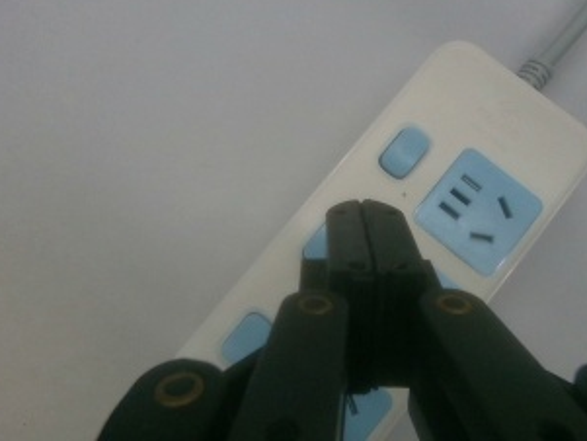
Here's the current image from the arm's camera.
[request] Suppose the photo fades out column by column, beginning on the left. Is the blue switch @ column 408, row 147 gone before the middle of the picture?
[reply] no
[request] One statement says the power strip is right of the image centre; another says it is left. Which should be accepted, the first or the second?
[reply] the first
